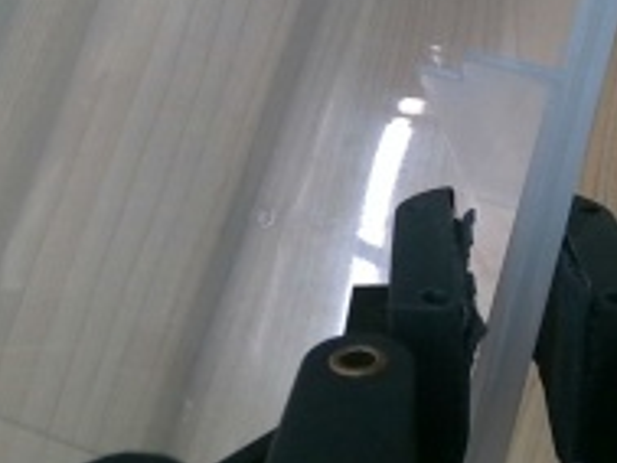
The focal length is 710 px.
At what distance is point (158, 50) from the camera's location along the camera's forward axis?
209 mm

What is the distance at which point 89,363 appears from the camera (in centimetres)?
20.1

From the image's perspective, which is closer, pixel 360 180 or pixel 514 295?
pixel 514 295

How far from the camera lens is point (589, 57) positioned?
74 mm

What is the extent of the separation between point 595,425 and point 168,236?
0.144 m

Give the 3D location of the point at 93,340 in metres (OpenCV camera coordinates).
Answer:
(-0.056, 0.029, 0.202)

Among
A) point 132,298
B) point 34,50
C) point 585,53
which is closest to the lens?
point 585,53

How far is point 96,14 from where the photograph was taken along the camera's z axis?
0.711 feet

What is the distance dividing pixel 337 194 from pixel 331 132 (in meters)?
0.017

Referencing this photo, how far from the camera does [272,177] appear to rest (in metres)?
0.194

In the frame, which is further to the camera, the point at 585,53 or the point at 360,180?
the point at 360,180

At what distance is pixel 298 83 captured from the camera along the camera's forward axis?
0.641ft

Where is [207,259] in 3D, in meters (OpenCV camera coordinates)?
(-0.026, 0.007, 0.196)

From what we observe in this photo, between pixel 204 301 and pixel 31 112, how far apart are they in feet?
0.255

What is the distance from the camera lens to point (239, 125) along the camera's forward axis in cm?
19.9

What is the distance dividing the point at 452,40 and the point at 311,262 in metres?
0.070

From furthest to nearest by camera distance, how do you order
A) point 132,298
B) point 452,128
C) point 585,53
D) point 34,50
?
point 34,50 > point 132,298 > point 452,128 > point 585,53

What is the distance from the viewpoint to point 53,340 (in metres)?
0.205

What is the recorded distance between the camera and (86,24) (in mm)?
217

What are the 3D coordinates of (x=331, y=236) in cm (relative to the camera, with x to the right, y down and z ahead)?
(0.7, 0.1, 18.7)

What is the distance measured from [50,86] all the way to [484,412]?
178 millimetres

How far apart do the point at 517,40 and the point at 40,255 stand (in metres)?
0.143
